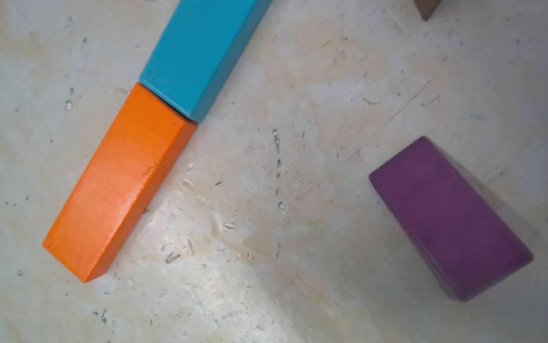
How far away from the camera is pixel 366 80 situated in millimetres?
136

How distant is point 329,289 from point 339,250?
1.8cm

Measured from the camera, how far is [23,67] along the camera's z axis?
6.35 inches

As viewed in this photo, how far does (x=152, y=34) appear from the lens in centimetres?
15.1

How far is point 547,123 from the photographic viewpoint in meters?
0.126

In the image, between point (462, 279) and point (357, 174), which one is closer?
point (462, 279)

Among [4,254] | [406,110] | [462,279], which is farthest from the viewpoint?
[4,254]

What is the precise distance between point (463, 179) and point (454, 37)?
57 mm

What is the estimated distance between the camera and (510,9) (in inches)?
5.02

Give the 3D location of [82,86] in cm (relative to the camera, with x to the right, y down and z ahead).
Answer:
(-10.0, -4.1, 15.7)

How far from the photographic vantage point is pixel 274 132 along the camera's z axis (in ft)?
0.467

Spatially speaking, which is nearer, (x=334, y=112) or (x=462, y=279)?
(x=462, y=279)

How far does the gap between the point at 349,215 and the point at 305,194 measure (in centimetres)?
2.2

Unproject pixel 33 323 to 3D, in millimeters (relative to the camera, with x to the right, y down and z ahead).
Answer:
(-136, 80, 163)

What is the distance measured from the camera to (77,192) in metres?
0.139

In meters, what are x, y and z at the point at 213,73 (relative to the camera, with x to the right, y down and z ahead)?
(-0.026, -0.039, 0.132)

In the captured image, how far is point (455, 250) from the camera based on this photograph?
0.377 ft

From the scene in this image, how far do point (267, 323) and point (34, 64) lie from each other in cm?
17.5

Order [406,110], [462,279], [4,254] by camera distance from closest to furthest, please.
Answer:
1. [462,279]
2. [406,110]
3. [4,254]

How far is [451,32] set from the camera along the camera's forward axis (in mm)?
131

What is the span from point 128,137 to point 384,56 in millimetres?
119

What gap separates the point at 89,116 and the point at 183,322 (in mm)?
111

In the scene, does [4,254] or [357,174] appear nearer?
[357,174]
